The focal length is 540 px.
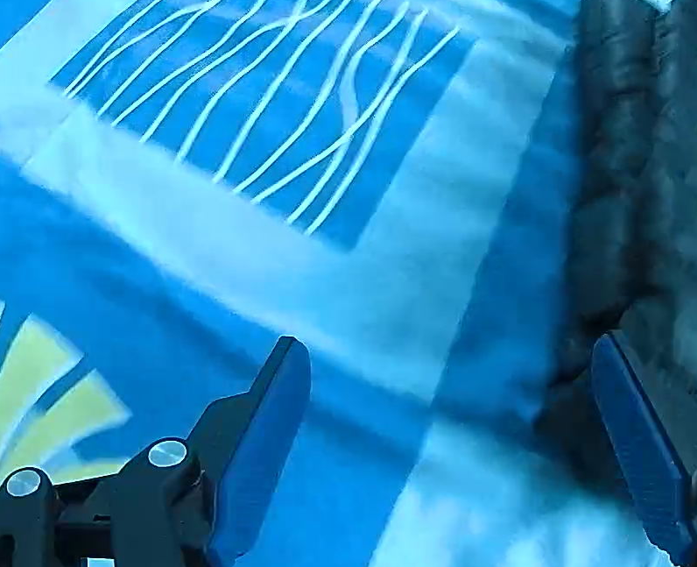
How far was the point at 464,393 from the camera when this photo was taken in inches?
6.88

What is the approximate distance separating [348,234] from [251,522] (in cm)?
12.6

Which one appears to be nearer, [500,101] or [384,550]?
[384,550]

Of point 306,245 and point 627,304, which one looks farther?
point 306,245

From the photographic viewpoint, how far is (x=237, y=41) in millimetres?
226

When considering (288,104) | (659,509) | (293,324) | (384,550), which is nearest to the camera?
(659,509)

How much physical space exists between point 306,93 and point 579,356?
0.497 feet

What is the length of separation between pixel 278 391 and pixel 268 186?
109 mm

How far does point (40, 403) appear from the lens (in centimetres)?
15.0

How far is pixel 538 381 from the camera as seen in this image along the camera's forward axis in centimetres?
18.0

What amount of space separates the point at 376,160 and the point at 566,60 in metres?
0.140

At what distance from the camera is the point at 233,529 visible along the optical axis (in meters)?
0.075

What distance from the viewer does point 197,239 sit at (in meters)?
0.183

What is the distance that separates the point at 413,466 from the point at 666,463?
0.101m

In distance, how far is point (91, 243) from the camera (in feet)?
0.576

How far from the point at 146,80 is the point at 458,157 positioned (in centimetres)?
13.9

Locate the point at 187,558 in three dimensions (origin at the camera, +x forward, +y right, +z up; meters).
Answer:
(0.065, -0.023, -0.038)

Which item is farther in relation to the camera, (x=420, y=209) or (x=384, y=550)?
(x=420, y=209)

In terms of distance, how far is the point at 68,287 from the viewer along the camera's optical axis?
0.168 m

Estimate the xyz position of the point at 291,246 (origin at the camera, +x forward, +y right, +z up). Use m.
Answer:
(0.188, -0.020, 0.013)

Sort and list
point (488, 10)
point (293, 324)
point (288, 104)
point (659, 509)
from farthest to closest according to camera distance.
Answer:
point (488, 10), point (288, 104), point (293, 324), point (659, 509)

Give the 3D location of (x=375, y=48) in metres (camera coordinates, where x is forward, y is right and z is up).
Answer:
(0.237, 0.010, 0.111)

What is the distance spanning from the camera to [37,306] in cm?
16.3
